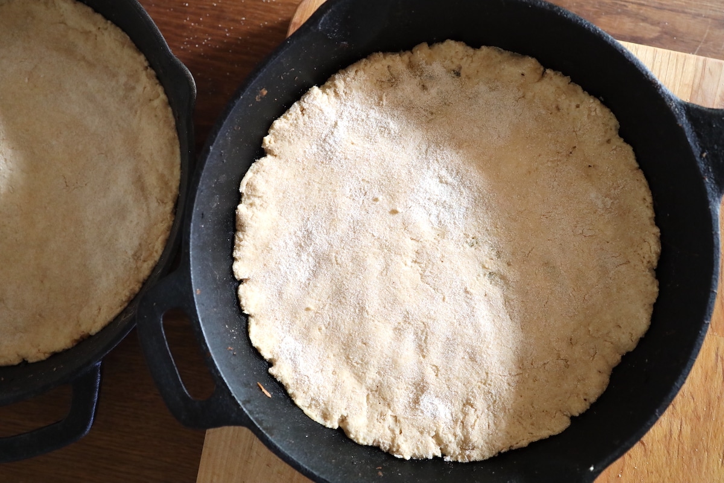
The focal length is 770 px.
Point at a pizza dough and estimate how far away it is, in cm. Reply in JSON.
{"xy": [444, 252], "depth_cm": 48.0}
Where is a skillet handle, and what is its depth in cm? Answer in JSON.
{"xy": [166, 364], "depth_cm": 43.1}
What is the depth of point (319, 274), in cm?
47.9
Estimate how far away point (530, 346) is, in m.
0.475
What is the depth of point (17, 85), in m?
0.511
